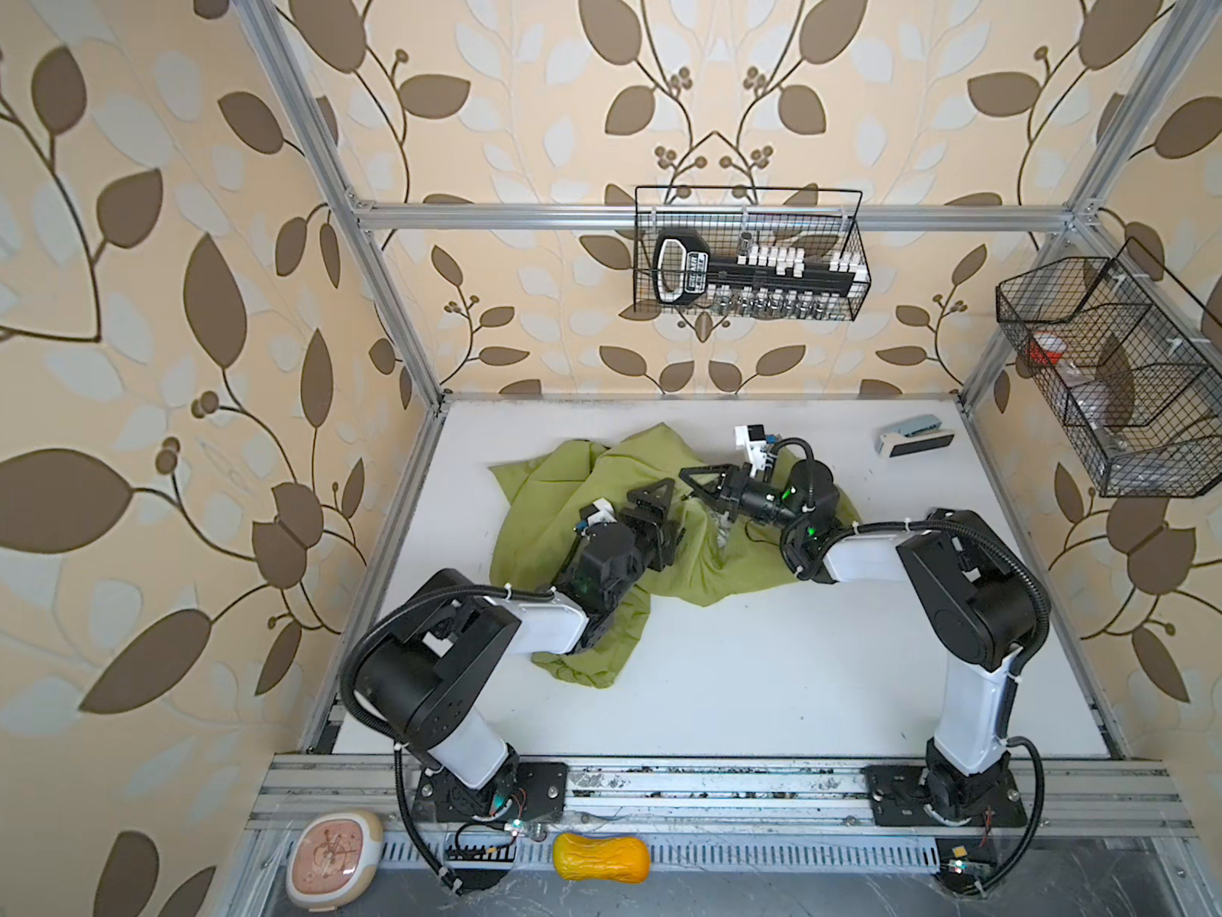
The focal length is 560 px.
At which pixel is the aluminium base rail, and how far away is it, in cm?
(387, 791), 76.6 cm
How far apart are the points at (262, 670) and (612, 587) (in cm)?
49.7
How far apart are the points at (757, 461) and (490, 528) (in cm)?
49.7
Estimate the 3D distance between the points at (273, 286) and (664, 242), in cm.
55.1
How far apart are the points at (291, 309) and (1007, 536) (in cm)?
123.5
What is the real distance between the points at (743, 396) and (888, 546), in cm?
70.1
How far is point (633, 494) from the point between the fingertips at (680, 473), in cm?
8.9
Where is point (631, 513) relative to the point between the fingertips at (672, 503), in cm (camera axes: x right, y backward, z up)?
-6.0, 9.0, -0.6
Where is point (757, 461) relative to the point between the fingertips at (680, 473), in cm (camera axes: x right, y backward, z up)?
11.5, 1.3, 1.8
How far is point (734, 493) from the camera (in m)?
0.786
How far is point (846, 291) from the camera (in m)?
0.868
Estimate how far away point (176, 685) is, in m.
0.632
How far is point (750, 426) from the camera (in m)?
0.864
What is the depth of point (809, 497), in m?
0.731
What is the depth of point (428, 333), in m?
1.146
